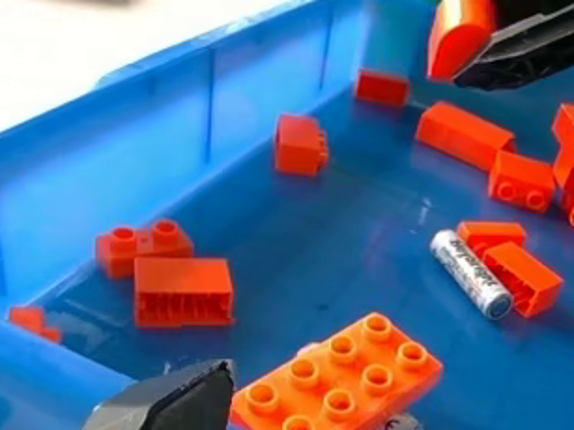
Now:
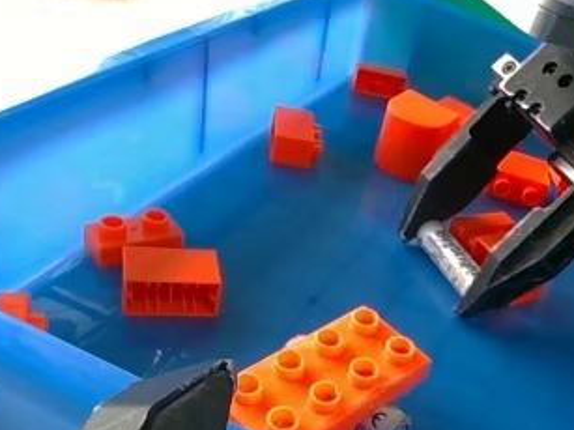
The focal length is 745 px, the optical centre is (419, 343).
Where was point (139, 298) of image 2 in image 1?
[151, 309]
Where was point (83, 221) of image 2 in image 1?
[94, 233]
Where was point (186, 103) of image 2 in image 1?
[192, 114]
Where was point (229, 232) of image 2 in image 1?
[237, 242]
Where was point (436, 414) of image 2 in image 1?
[447, 420]
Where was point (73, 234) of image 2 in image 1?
[84, 247]
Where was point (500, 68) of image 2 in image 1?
moved
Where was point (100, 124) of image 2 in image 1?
[109, 137]
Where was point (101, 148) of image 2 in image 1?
[111, 161]
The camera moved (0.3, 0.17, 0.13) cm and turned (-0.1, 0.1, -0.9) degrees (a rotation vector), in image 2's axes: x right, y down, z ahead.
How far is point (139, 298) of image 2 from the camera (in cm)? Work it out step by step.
In image 1: (151, 309)
Lens distortion: small
Corrected for the turn = (151, 309) rotated by (0.1, -0.1, 0.9) degrees = (150, 303)
Disparity in x = 150 - 139 = 11 px
Pixels from centre = 150 - 419 = -269 px
Depth = (focal length * move right - pixels from centre * move ahead) / disparity = (745 * 0.3 - (-269) * 0.13) / 11 = (223.5 - (-34.97)) / 11 = 258.47 / 11 = 23.5 cm
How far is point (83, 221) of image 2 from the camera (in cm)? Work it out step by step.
In image 1: (94, 233)
Lens distortion: small
Corrected for the turn = (94, 233) rotated by (0.1, -0.1, 0.9) degrees = (94, 226)
Disparity in x = 94 - 83 = 11 px
Pixels from centre = 94 - 419 = -325 px
Depth = (focal length * move right - pixels from centre * move ahead) / disparity = (745 * 0.3 - (-325) * 0.13) / 11 = (223.5 - (-42.25)) / 11 = 265.75 / 11 = 24.2 cm
